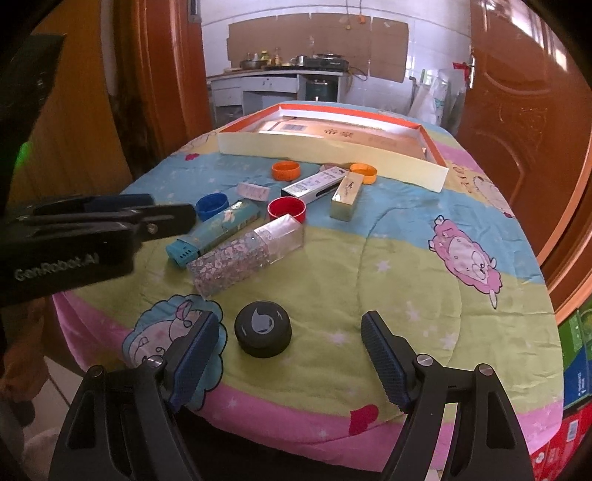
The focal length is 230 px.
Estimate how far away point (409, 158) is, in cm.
21.2
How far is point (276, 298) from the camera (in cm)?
13.5
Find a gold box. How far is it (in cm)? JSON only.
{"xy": [347, 200], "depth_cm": 17.7}
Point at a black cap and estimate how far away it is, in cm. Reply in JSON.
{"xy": [263, 329], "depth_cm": 10.9}
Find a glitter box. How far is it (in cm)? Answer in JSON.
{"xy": [244, 255], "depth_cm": 13.7}
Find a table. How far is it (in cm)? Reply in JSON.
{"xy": [426, 266], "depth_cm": 14.9}
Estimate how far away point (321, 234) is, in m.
0.173
